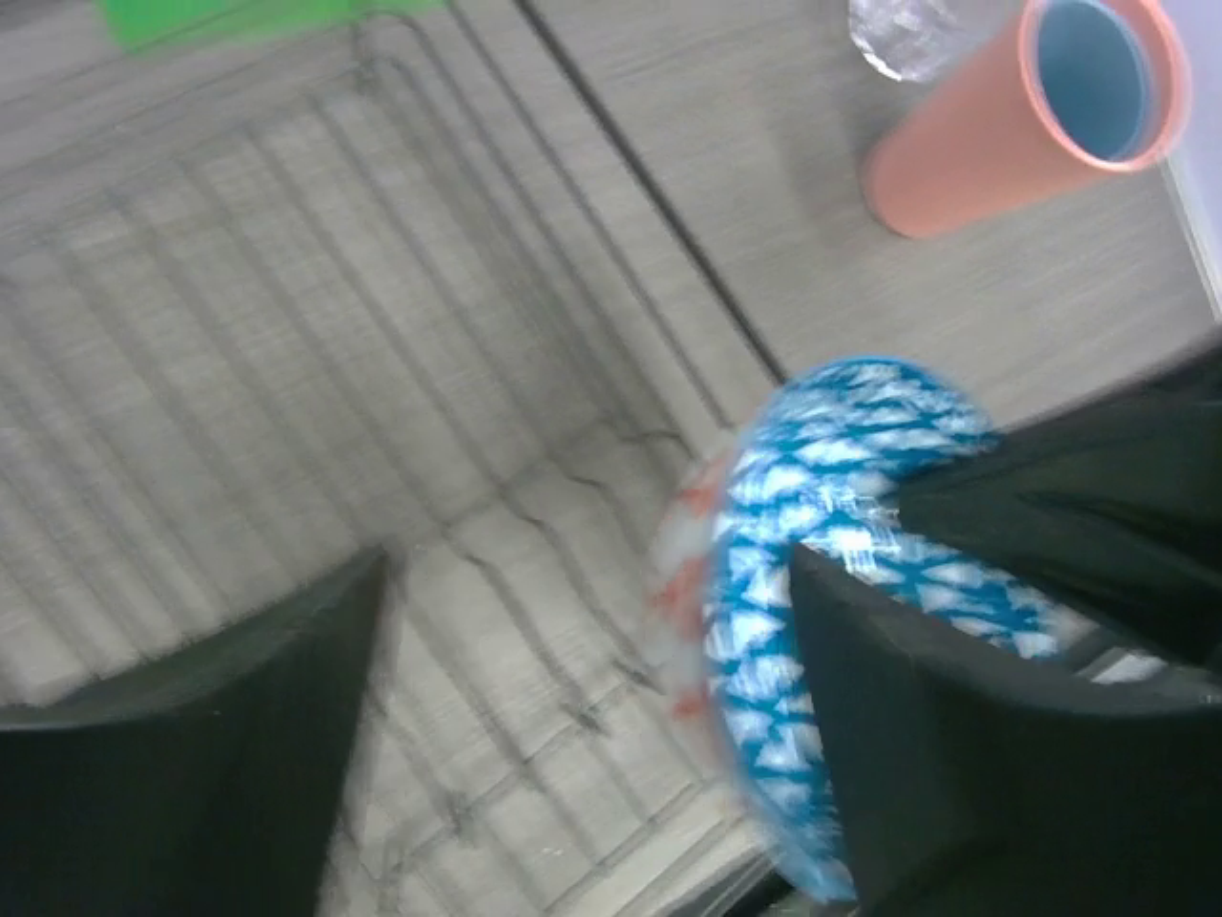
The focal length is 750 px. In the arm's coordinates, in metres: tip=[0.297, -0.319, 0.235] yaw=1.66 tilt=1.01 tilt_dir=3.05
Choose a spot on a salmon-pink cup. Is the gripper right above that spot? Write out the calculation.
Salmon-pink cup: at (986, 148)
Going straight down, the gripper lands at: (475, 547)
Error right in the picture ≈ 0.212 m
Error up in the picture ≈ 0.178 m
Picture right, in the arm's axes = (cos(yaw), sin(yaw)) = (cos(1.66), sin(1.66)) = (-0.089, 0.996)
Picture up, in the arm's axes = (-sin(yaw), cos(yaw)) = (-0.996, -0.089)
Move = error right * picture right + error up * picture up = 0.212 * (-0.089, 0.996) + 0.178 * (-0.996, -0.089) = (-0.196, 0.195) m
Target = tip + move = (0.297, -0.319) + (-0.196, 0.195) = (0.101, -0.124) m
Distance to move = sqrt((-0.196)^2 + 0.195^2) = 0.276 m
Lined up (within 0.02 m)? 0.276 >= 0.02, so no
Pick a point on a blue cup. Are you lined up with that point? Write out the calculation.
Blue cup: at (1093, 65)
Going straight down, the gripper lands at: (475, 547)
Error right in the picture ≈ 0.265 m
Error up in the picture ≈ 0.219 m
Picture right, in the arm's axes = (cos(yaw), sin(yaw)) = (cos(1.66), sin(1.66)) = (-0.089, 0.996)
Picture up, in the arm's axes = (-sin(yaw), cos(yaw)) = (-0.996, -0.089)
Move = error right * picture right + error up * picture up = 0.265 * (-0.089, 0.996) + 0.219 * (-0.996, -0.089) = (-0.242, 0.244) m
Target = tip + move = (0.297, -0.319) + (-0.242, 0.244) = (0.055, -0.075) m
Distance to move = sqrt((-0.242)^2 + 0.244^2) = 0.344 m
Lined up (within 0.02 m)? 0.344 >= 0.02, so no
